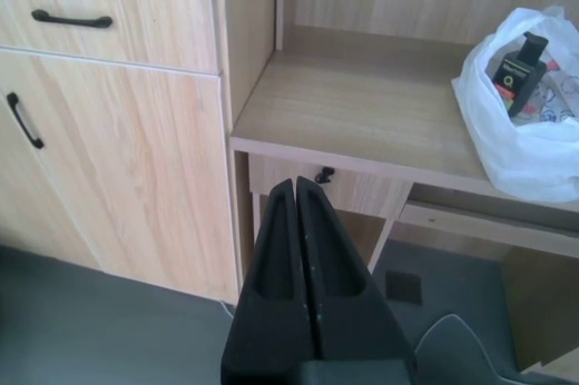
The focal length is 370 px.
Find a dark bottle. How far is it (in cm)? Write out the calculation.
Pixel: (521, 70)
Opposite edges: (502, 61), (537, 83)
Apparent span = sqrt((537 - 502)^2 + (83 - 61)^2) = 41 px
Actual span ≈ 5.7 cm
Distance from the camera = focal length * actual span / apparent span = 370 * 5.7 / 41 = 51.4 cm
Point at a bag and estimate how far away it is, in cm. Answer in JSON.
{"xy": [543, 150], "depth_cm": 42.2}
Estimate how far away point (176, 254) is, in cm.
80.5
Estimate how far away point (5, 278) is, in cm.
100.3
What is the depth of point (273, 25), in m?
0.653
